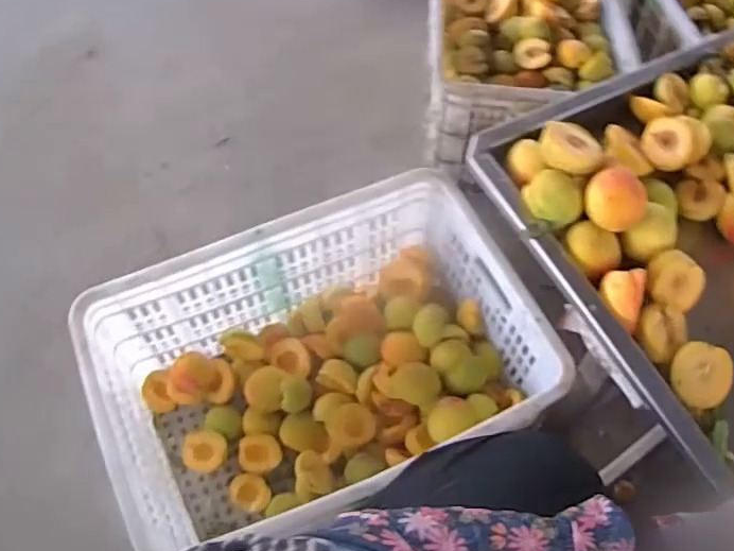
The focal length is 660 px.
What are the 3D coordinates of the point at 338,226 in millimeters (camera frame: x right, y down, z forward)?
(-38, -65, 874)

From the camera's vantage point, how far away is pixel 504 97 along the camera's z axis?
1002 millimetres

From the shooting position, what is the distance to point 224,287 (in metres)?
0.869

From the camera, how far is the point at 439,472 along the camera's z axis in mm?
580

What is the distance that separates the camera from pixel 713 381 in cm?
54.4

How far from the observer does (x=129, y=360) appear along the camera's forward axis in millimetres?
896

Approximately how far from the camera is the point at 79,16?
4.703ft

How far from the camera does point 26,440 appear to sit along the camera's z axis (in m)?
0.930

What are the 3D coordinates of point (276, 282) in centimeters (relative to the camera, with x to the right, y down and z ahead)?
(-12.8, 1.1, 92.1)

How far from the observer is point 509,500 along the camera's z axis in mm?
561

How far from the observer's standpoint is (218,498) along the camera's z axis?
2.939 ft
